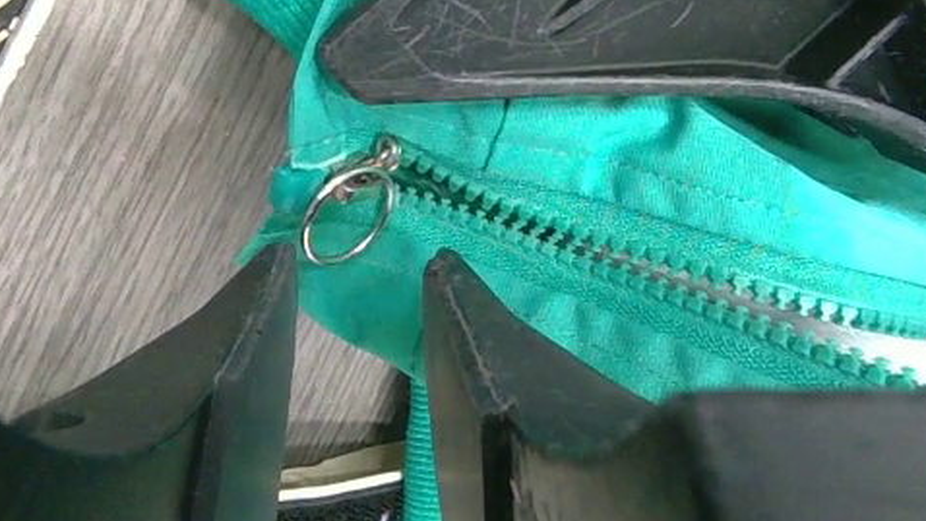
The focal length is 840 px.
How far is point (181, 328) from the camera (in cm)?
10.3
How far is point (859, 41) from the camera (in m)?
0.132
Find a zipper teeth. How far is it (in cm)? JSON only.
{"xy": [630, 266], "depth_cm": 14.1}
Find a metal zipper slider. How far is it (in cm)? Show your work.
Position in the image: (361, 175)
Endpoints: (322, 265), (386, 136)
Size in the image = sqrt((386 - 322)**2 + (265 - 136)**2) = 144 px
Real size ~ 2.7 cm
Depth = focal length * real size / size in the image = 840 * 2.7 / 144 = 15.8 cm
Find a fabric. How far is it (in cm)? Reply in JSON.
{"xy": [733, 190], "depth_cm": 13.8}
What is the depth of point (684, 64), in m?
0.136
